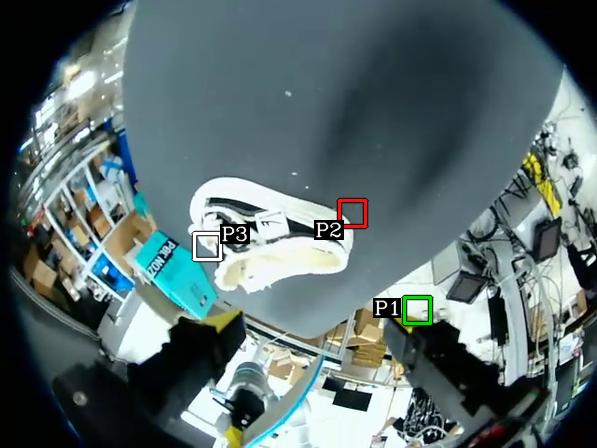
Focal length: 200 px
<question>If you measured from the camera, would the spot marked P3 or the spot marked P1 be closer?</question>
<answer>The spot marked P3.</answer>
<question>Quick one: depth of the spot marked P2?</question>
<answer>23.4 cm.</answer>
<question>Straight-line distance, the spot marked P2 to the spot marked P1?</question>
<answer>194.0 cm.</answer>
